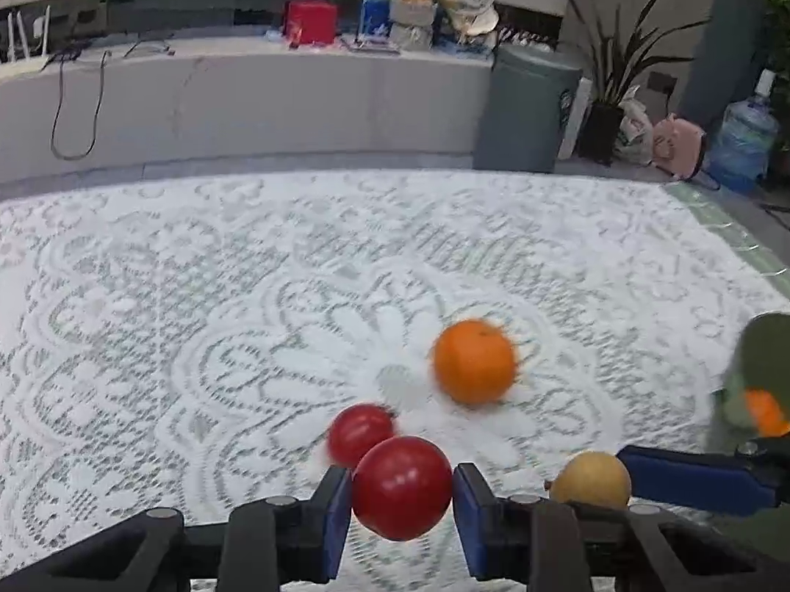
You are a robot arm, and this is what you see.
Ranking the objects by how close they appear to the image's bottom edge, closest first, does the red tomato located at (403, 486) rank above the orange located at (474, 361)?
yes
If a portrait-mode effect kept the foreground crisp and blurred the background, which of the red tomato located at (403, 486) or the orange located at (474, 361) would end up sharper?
the red tomato
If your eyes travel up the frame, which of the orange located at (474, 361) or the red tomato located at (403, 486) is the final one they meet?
the orange
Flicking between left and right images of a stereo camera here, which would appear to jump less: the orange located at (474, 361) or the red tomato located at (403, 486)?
the orange
